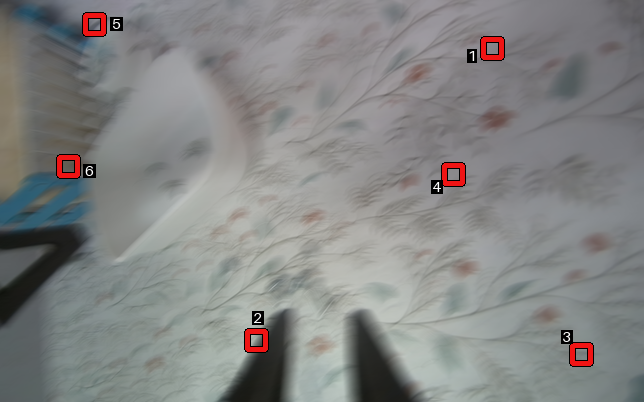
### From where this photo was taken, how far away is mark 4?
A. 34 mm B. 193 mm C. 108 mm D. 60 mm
B. 193 mm

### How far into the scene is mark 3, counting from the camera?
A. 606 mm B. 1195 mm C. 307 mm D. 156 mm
D. 156 mm

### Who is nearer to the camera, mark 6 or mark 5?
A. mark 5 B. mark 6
B. mark 6

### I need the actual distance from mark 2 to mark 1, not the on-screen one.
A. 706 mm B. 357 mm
B. 357 mm

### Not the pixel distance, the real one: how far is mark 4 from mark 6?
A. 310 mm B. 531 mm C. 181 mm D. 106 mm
B. 531 mm

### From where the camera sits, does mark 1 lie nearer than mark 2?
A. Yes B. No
A. Yes

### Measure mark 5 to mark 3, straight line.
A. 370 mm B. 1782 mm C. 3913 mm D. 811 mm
D. 811 mm

